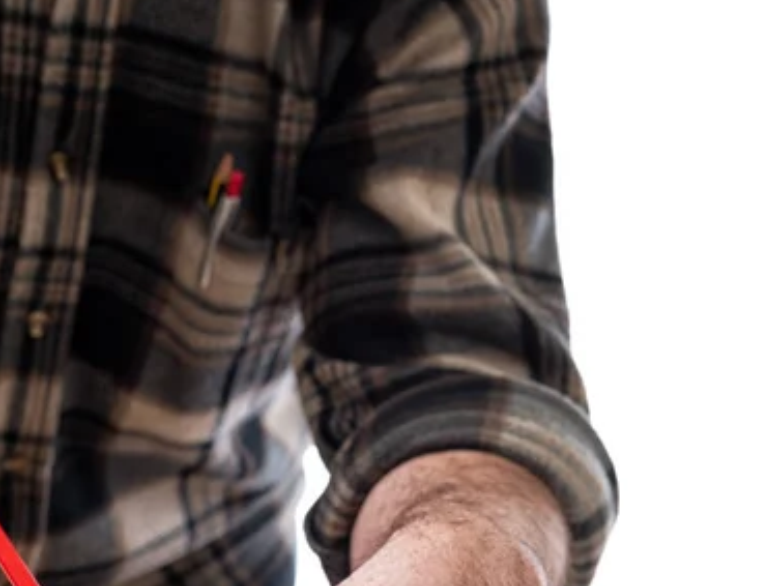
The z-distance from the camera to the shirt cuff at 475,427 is 46 inches.
